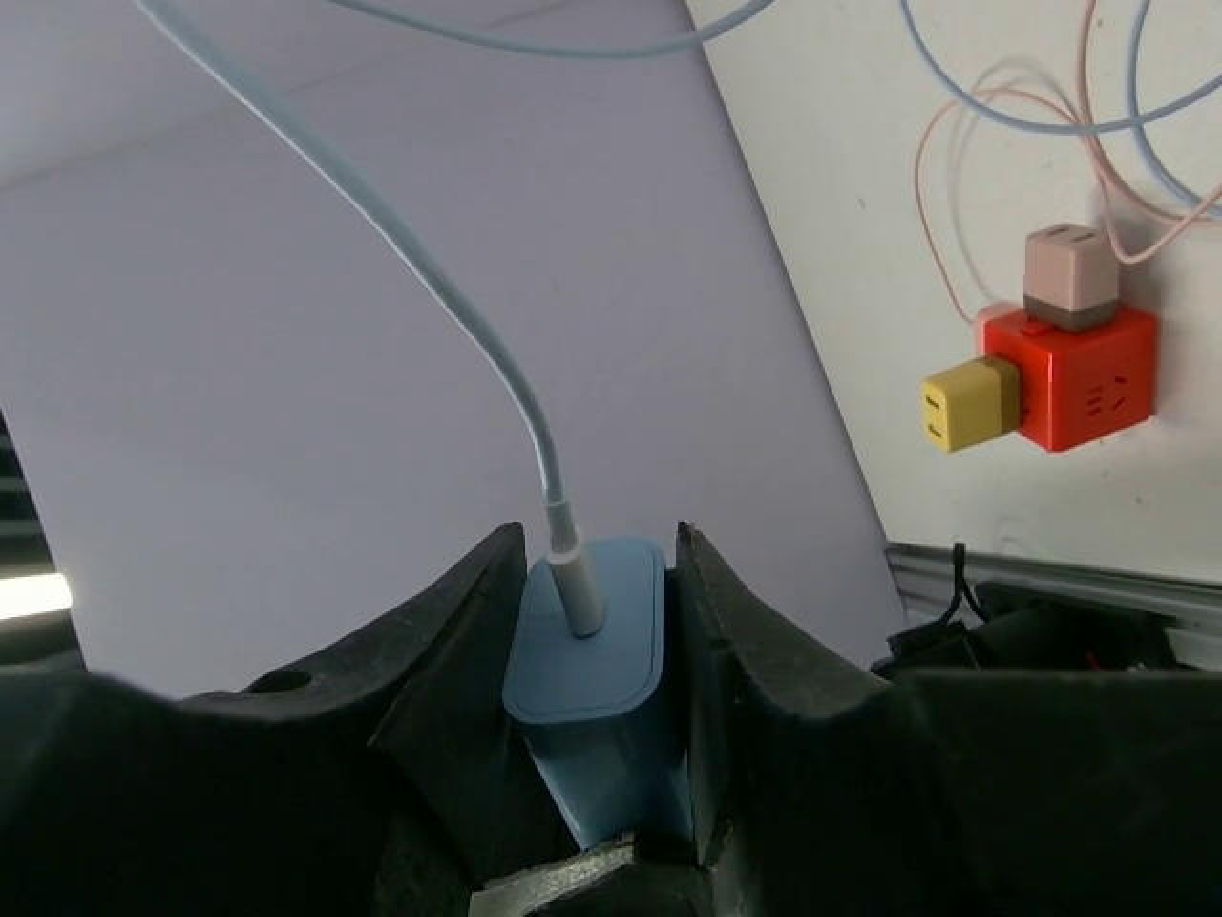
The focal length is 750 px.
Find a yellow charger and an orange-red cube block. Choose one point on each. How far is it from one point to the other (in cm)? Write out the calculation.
Yellow charger: pixel (974, 400), depth ~ 39.3 cm
Orange-red cube block: pixel (1089, 381), depth ~ 37.4 cm
Difference in the image plane ~ 5.0 cm
Depth difference = 39.3 - 37.4 = 1.9 cm
Total distance = sqrt(difference in the image plane**2 + depth difference**2) = sqrt(5.0**2 + 1.9**2) = 5.3 cm
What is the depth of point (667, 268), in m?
0.85
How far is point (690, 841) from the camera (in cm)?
13.0
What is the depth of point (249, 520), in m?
0.79
